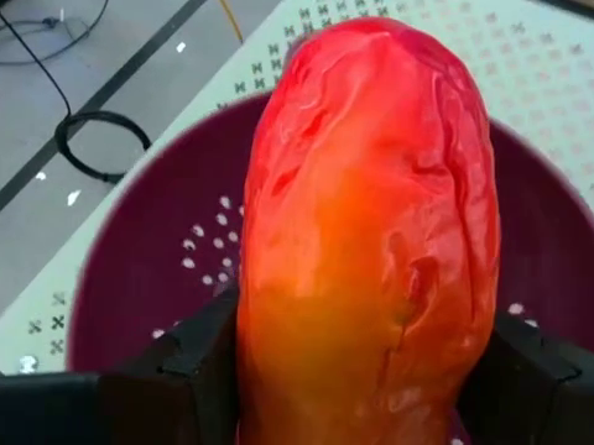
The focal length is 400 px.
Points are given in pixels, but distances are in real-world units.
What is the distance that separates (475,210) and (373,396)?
38mm

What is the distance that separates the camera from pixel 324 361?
6.9cm

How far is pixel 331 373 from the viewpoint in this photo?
0.227 ft

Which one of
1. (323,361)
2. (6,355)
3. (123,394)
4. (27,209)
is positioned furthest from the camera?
(27,209)

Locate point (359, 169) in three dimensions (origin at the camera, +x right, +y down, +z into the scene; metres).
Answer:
(0.011, -0.009, 0.070)

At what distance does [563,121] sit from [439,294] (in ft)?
0.562

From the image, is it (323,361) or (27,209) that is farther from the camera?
(27,209)

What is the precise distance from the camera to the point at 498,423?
0.073 m

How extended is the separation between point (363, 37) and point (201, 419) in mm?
76

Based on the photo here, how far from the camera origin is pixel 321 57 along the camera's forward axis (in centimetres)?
8.0

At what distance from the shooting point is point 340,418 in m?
0.071

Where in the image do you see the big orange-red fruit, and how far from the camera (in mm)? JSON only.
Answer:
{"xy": [370, 210], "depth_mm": 68}

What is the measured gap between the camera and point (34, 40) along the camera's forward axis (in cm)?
166.9

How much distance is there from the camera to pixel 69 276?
0.189 m

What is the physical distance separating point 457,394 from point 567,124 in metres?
0.170

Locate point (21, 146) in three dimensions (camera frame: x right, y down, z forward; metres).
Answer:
(-1.006, -0.278, 1.475)

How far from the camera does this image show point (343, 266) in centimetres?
6.7

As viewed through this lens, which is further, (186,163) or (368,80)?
(186,163)
